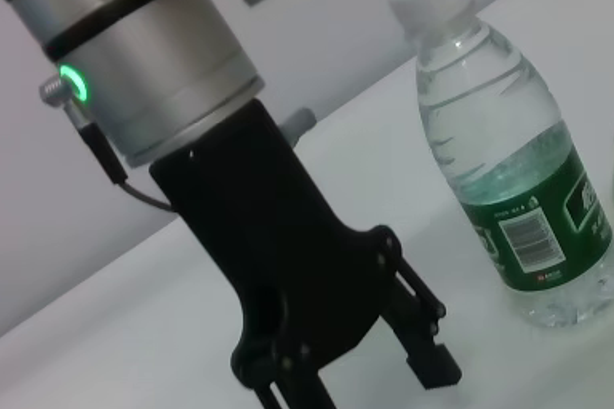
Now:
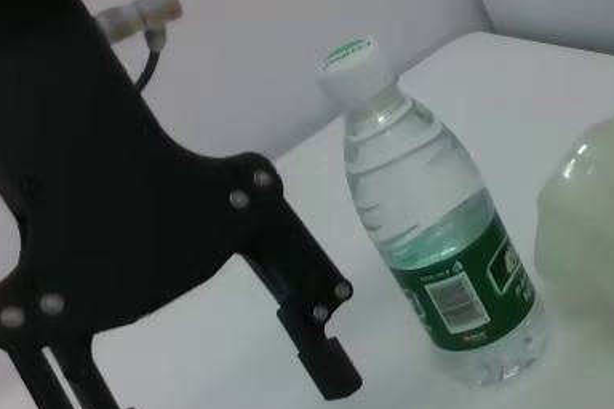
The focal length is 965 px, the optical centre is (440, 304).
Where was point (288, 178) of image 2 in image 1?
[353, 125]
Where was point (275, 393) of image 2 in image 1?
hidden
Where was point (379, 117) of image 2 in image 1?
[456, 42]
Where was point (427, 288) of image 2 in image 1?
[501, 224]
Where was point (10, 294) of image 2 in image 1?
moved
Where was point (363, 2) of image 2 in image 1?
out of view
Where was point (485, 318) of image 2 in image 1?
[560, 257]
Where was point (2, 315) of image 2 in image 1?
moved
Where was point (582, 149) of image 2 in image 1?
out of view
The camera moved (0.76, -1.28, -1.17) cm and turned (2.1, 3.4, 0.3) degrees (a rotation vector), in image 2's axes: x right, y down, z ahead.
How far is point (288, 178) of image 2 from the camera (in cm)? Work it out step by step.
Same point in image 1: (353, 125)
Lens distortion: small
With the camera's turn undone = (353, 125) rotated by (-2.1, -3.4, -0.3) degrees = (295, 161)
Disparity in y = 161 - 178 = -17 px
Pixels from centre = 161 - 304 = -143 px
Depth = (focal length * move down - pixels from centre * move ahead) / disparity = (965 * (-1.28) - (-143) * (-1.17)) / (-17) = (-1235.2 - 167.31) / (-17) = -1402.51 / (-17) = 82.5 cm
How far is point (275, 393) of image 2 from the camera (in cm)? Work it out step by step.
Same point in image 1: hidden, so can't triangulate
Estimated depth: about 57.0 cm
